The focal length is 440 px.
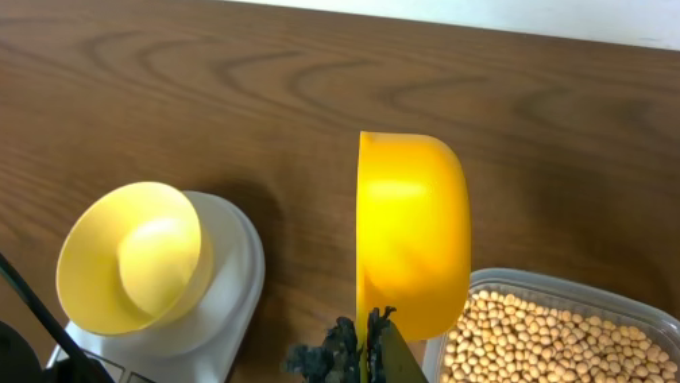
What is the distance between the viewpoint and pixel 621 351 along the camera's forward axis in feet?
0.901

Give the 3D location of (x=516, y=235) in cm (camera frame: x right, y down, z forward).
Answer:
(15.0, 3.8, 36.9)

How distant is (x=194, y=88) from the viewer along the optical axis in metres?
0.503

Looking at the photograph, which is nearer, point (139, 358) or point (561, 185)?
point (139, 358)

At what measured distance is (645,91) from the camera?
16.07 inches

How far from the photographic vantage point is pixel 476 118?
16.71 inches

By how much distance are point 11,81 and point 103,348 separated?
1.321 ft

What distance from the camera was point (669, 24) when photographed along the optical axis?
0.406 m

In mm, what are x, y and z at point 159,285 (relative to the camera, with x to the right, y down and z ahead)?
(-147, 77, 359)

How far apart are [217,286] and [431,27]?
1.145 feet

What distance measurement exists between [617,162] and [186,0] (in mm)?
529

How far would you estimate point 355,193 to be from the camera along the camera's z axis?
41.1 cm

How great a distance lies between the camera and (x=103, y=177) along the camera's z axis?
472 millimetres

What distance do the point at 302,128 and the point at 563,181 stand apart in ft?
0.827

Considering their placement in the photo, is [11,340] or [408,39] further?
[408,39]

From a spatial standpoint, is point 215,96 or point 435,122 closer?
point 435,122

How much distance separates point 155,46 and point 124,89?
68 mm

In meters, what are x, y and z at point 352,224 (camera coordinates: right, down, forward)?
(0.012, 0.030, 0.399)

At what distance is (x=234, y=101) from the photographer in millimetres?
484

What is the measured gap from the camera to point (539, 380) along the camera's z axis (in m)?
0.274

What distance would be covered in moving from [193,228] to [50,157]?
0.279 metres

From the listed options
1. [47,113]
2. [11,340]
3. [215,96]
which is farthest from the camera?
[47,113]

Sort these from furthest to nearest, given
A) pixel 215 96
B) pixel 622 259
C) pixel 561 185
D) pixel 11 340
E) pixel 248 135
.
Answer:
pixel 215 96 > pixel 248 135 > pixel 561 185 > pixel 622 259 > pixel 11 340
